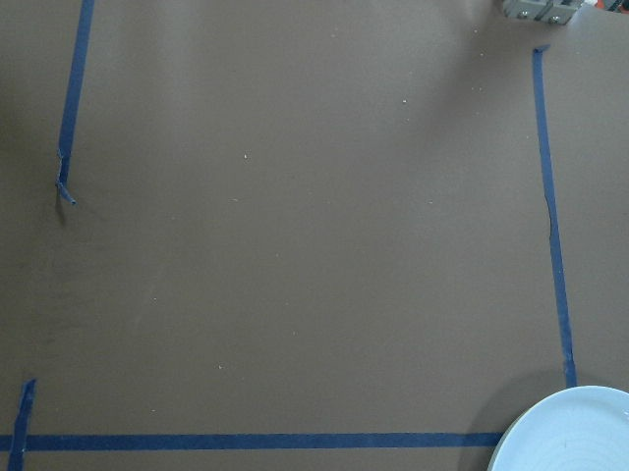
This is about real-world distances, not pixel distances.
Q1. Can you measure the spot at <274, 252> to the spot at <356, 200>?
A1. ~0.08 metres

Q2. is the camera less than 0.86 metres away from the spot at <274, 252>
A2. yes

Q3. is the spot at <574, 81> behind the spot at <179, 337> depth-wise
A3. yes

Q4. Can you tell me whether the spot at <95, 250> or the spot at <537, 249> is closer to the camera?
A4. the spot at <95, 250>

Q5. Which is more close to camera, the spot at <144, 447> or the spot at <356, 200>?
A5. the spot at <144, 447>

